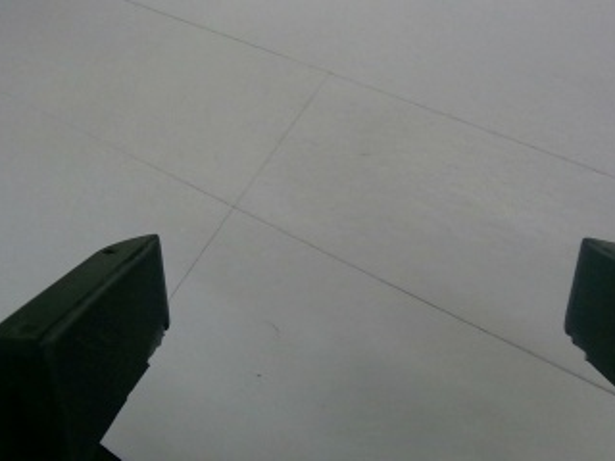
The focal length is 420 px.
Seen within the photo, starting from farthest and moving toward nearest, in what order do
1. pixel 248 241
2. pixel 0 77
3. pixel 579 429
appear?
pixel 0 77 → pixel 248 241 → pixel 579 429

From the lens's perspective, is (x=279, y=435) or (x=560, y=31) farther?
(x=560, y=31)

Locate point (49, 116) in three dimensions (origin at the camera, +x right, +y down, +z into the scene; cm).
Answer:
(-14.3, -6.3, 23.6)

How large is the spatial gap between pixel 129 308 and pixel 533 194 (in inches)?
6.92

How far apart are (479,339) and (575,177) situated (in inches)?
3.56

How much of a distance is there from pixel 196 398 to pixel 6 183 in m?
0.153

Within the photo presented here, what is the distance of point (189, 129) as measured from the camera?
22.2 centimetres

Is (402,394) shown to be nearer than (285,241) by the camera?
Yes

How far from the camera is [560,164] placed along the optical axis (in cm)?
19.1

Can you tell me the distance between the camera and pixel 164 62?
0.802 ft

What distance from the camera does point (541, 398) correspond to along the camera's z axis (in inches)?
6.02

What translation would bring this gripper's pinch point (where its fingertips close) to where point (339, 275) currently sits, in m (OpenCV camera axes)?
(0.000, 0.013, 0.069)

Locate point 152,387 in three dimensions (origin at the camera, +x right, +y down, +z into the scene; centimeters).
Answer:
(-6.2, 6.3, 17.1)

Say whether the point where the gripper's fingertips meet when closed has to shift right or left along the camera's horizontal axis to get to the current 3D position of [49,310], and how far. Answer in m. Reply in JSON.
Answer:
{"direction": "left", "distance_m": 0.054}

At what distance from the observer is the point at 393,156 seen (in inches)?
7.96

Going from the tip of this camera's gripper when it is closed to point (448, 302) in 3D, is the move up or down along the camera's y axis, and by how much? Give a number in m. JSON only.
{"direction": "down", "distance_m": 0.024}

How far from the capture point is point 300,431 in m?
0.158

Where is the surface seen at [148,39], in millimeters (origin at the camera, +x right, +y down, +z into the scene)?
(-95, -115, 254)

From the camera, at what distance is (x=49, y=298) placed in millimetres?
69

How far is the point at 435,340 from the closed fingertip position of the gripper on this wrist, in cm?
7.6

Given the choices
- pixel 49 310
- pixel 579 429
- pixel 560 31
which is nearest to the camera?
pixel 49 310

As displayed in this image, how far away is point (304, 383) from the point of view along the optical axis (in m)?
0.165

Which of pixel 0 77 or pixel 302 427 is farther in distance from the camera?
pixel 0 77

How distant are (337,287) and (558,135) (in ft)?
0.431

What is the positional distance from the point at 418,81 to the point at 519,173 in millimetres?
72

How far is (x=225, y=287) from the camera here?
7.27 inches

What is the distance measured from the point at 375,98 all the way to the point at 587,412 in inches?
6.57
